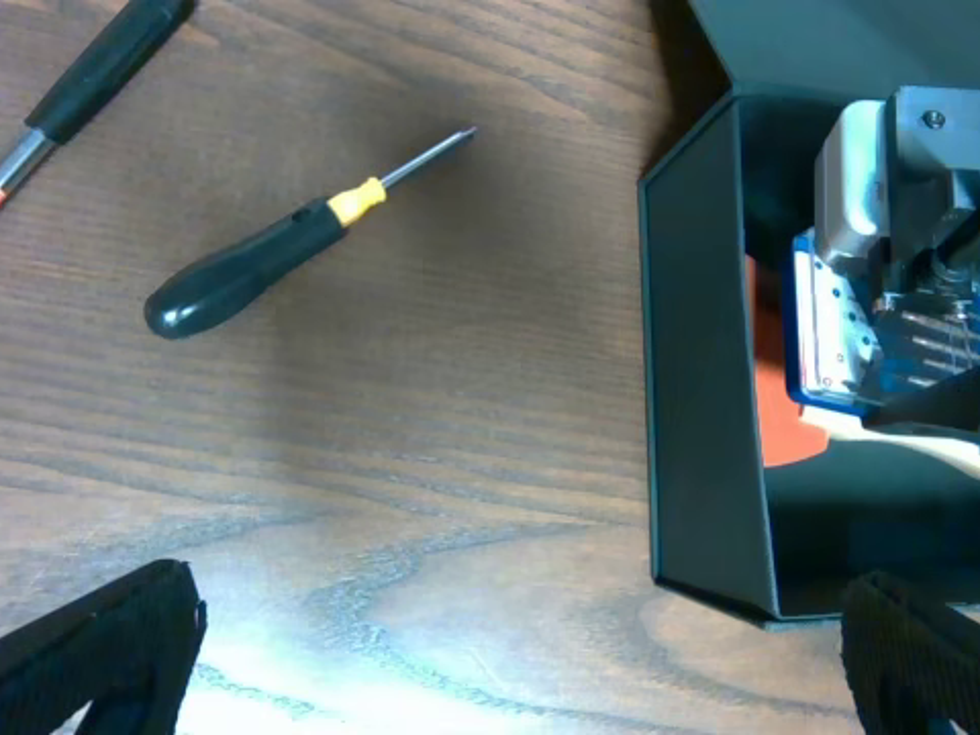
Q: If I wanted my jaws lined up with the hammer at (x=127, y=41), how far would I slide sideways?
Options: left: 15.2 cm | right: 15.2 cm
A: left: 15.2 cm
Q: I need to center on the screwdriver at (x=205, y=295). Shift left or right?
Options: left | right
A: left
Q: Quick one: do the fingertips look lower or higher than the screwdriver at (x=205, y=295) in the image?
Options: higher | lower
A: lower
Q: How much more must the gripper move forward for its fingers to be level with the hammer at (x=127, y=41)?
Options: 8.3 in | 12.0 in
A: 8.3 in
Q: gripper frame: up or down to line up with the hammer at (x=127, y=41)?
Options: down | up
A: up
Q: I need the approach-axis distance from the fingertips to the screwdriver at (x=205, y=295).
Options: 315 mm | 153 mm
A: 153 mm
